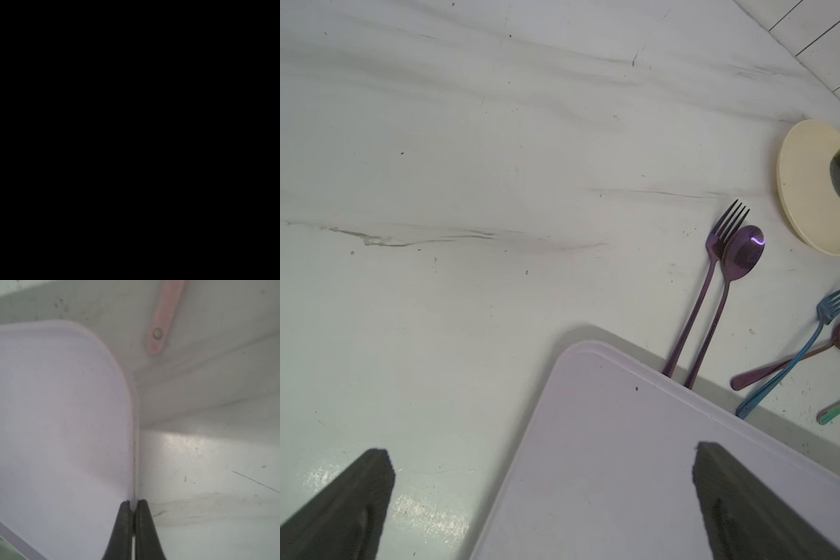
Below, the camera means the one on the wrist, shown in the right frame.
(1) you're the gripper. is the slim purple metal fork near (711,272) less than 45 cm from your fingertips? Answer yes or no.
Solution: yes
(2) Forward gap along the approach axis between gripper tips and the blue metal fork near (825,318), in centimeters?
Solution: Close to 23.5 cm.
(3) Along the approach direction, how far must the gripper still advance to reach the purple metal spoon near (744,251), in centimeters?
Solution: That'd be 22.5 cm.
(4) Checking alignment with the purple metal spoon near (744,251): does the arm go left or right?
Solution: Right, judging by the image.
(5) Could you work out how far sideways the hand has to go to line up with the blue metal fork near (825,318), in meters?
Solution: 0.344 m to the right.
